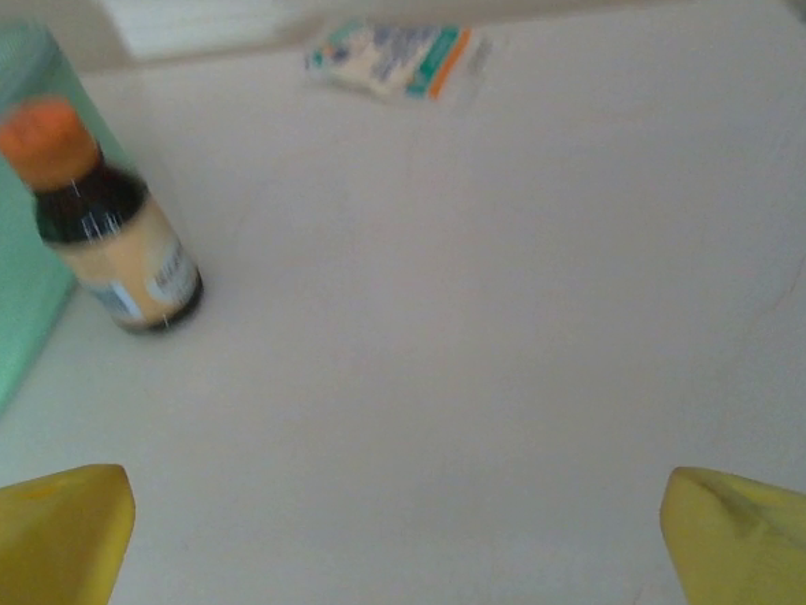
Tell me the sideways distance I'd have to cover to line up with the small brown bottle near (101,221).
11.0 cm left
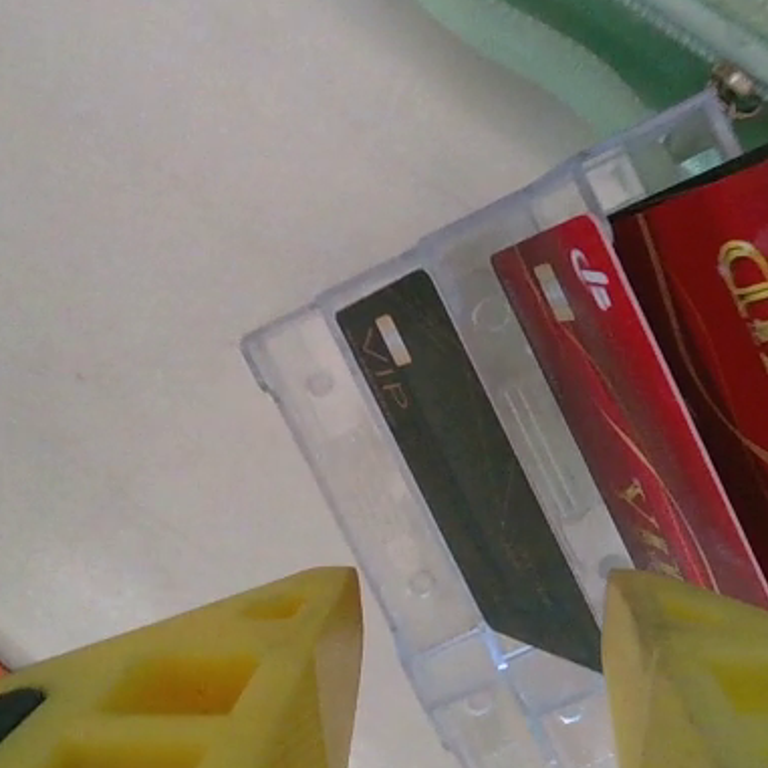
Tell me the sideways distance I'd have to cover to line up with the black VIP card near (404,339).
1.7 cm left
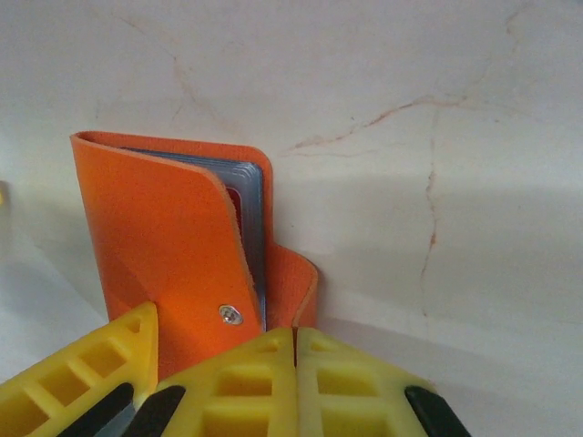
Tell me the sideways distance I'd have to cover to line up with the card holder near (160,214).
3.9 cm left
